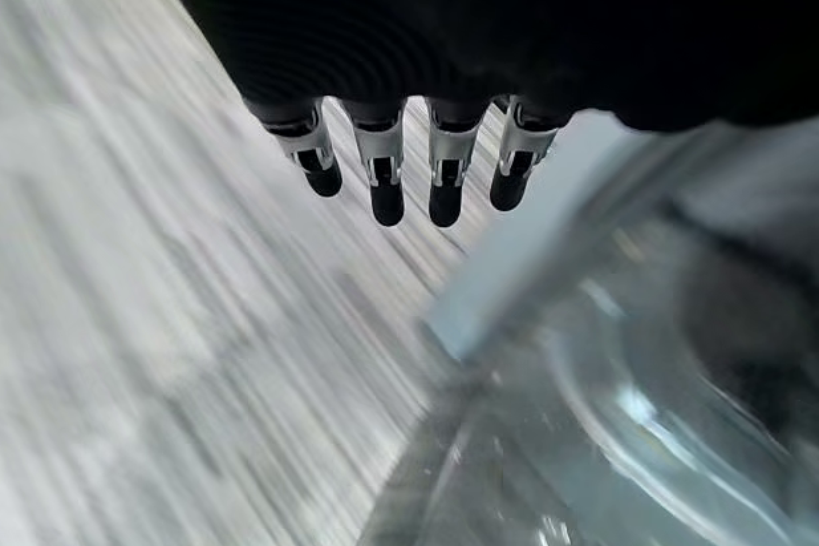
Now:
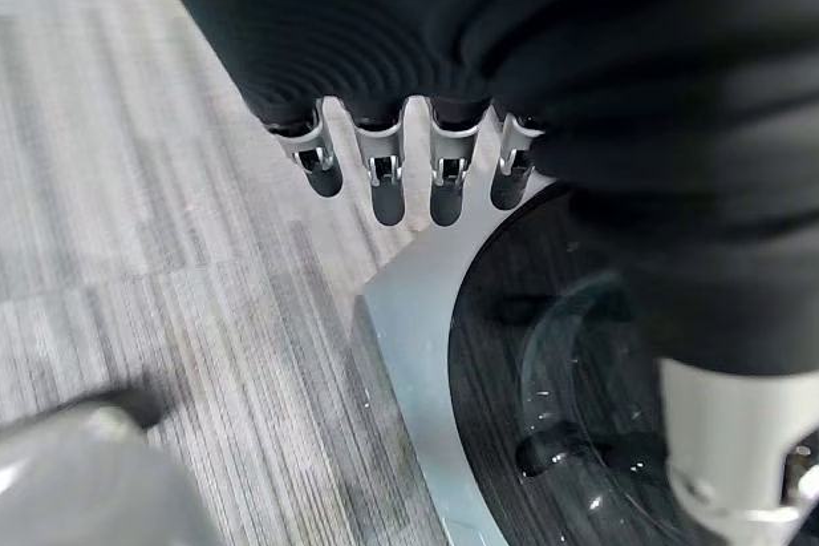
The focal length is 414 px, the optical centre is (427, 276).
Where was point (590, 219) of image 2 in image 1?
on the gripper
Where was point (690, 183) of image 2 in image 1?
on the gripper
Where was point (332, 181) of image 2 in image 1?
on the gripper
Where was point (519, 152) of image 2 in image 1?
on the gripper
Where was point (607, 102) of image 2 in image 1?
on the gripper
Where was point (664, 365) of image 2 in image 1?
on the gripper
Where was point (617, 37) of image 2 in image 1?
on the gripper
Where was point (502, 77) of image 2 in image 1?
on the gripper
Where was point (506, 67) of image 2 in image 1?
on the gripper
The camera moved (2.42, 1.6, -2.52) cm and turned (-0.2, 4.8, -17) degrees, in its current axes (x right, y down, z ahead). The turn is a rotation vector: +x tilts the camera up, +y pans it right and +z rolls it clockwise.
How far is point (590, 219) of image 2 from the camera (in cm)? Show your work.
In image 1: it moves with the camera, so can't triangulate
Estimated depth ≈ 6.6 cm
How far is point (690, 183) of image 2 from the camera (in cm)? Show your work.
In image 1: it moves with the camera, so can't triangulate
Estimated depth ≈ 5.2 cm
